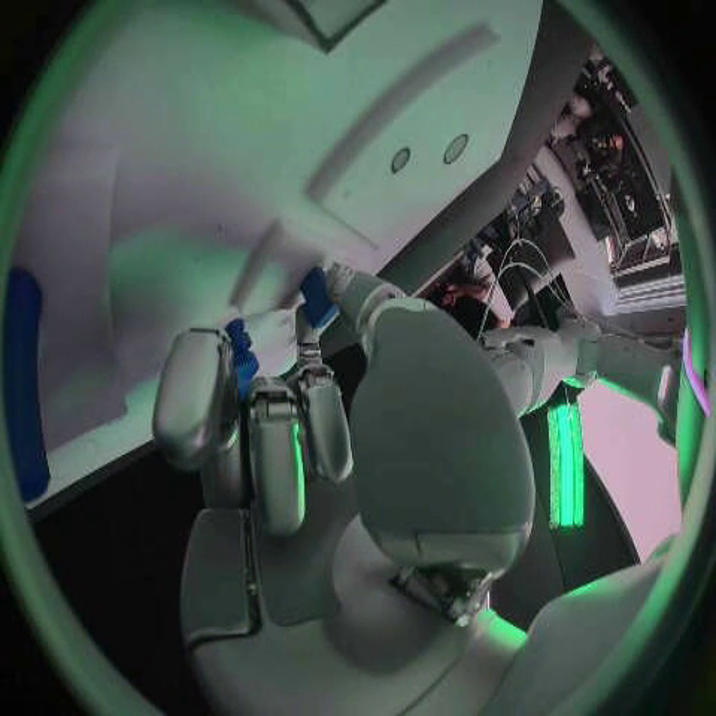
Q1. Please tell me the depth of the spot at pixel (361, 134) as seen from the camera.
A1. 6.2 cm, roughly.

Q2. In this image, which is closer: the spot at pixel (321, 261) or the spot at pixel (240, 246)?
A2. It looks like the spot at pixel (240, 246) is nearer.

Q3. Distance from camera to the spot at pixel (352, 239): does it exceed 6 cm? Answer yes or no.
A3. Yes.

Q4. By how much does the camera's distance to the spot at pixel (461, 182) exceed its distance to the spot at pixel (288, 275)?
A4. About 2.7 cm further away.

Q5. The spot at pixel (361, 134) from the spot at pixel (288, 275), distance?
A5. It comes to 7.2 cm.

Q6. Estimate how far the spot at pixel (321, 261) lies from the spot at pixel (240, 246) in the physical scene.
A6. About 5.8 cm apart.

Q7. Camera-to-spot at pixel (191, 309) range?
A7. Depth: 7.8 cm.

